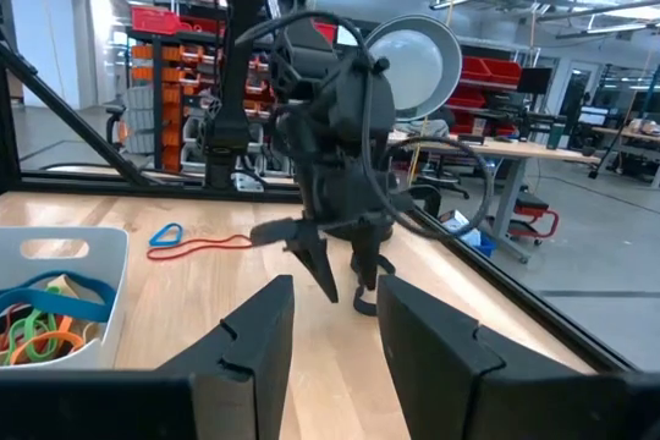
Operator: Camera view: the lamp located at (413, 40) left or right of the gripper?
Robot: Right
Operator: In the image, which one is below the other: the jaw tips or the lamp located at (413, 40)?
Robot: The jaw tips
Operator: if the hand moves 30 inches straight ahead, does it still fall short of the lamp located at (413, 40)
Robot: No
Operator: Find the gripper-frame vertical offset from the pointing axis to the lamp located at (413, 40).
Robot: Up by 3.6 inches
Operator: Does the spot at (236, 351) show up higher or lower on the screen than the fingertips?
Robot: Lower
